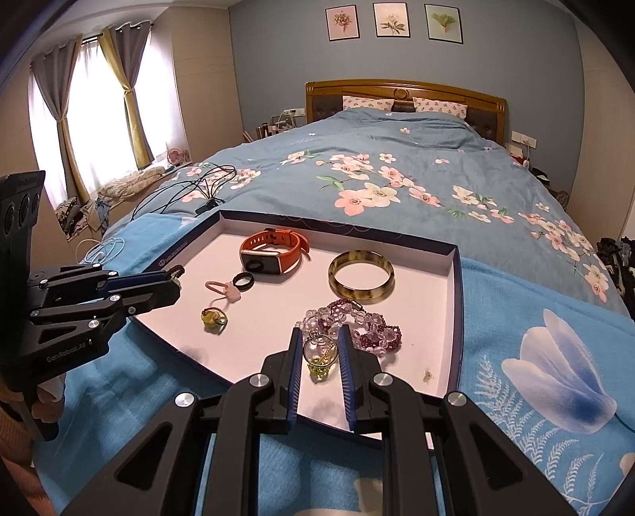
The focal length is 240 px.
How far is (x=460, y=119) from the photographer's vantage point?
4.213 ft

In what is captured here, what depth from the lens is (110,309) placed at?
10.1 cm

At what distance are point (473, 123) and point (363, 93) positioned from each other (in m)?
0.948

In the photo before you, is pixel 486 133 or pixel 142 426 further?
pixel 486 133

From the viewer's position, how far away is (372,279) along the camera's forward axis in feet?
0.739

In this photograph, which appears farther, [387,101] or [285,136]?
[387,101]

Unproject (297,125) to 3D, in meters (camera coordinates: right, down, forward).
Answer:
(-0.215, -1.536, 2.159)

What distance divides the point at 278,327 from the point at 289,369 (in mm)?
108

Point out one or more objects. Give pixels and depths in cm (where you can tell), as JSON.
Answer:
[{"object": "curtained window", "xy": [85, 119]}, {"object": "sharply focused bed", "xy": [397, 170], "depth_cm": 68.5}]

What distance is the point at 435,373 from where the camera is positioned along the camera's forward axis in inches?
5.85

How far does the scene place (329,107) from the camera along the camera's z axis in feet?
5.983

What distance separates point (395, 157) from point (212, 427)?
89.7 cm

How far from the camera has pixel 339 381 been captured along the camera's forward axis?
0.155 meters

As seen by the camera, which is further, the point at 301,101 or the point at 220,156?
the point at 301,101

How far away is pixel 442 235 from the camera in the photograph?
1.271ft

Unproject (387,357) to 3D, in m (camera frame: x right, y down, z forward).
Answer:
(0.049, 0.059, 0.164)

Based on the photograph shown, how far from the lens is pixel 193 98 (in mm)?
1713

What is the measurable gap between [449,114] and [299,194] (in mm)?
1629
